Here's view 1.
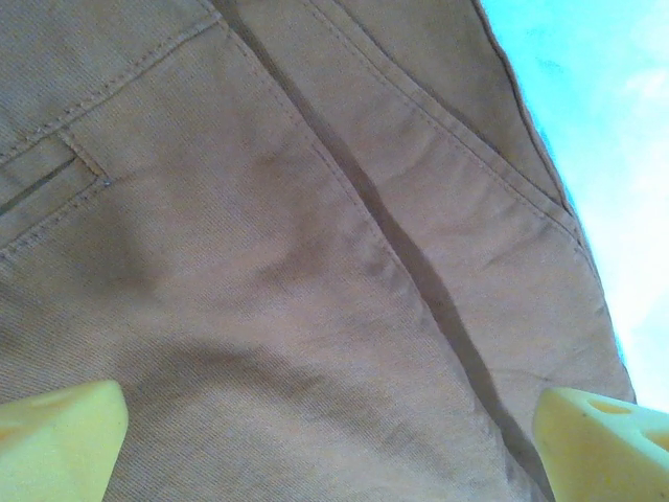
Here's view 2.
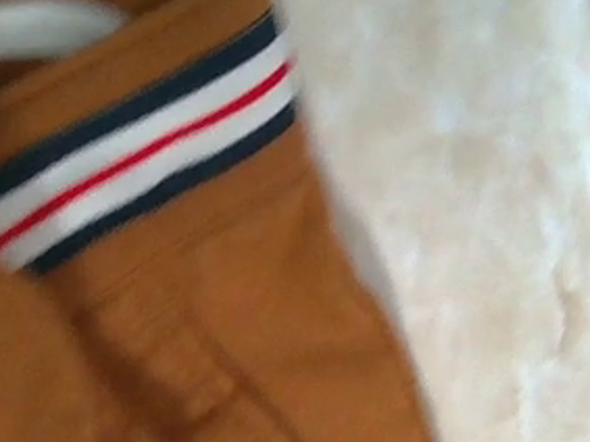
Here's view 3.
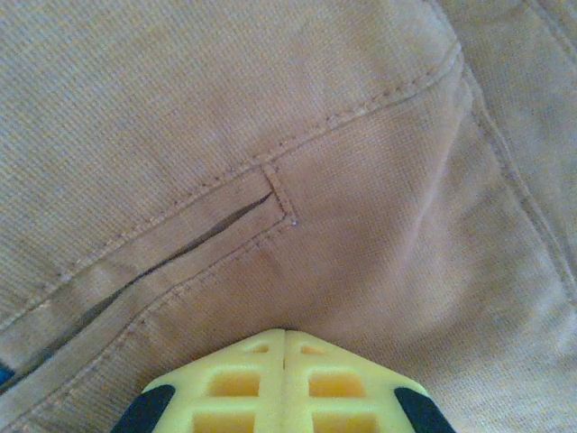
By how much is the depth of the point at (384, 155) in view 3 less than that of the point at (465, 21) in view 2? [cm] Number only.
14
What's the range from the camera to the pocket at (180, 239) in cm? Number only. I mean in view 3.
7
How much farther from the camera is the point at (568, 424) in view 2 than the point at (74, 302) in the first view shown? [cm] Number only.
13
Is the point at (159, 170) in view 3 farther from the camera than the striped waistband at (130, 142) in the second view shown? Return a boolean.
False
